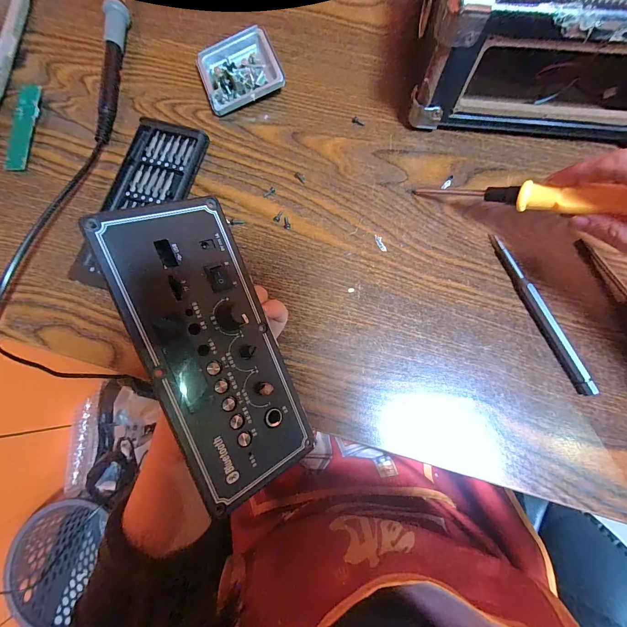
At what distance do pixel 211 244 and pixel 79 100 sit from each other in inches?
10.48

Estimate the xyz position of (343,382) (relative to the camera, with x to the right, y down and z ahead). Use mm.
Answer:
(24, 53, 243)

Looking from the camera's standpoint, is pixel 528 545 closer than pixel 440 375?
No

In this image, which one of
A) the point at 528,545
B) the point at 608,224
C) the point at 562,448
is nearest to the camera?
the point at 608,224

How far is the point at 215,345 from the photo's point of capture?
0.159 metres

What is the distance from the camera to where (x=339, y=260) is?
0.262 metres

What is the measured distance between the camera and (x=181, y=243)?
0.513 feet

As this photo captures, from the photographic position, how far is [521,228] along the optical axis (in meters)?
0.264

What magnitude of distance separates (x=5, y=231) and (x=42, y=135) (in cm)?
9.6

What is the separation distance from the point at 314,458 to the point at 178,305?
287 mm

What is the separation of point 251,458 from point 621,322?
0.295m

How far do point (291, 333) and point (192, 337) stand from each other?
105 mm

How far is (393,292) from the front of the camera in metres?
0.256

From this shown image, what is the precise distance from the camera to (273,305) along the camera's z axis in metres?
0.209

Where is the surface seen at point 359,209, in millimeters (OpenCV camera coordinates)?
(40, -90, 272)

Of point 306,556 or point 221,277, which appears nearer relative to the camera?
point 221,277

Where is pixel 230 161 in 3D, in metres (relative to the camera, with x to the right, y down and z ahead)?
(-0.076, -0.138, 0.284)

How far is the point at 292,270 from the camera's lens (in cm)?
26.1

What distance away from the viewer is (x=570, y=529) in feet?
1.486

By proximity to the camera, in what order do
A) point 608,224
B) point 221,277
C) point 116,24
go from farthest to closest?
point 116,24, point 608,224, point 221,277

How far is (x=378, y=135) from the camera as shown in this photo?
0.286 metres

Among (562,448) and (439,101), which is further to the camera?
(439,101)

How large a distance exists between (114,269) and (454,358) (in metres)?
0.231
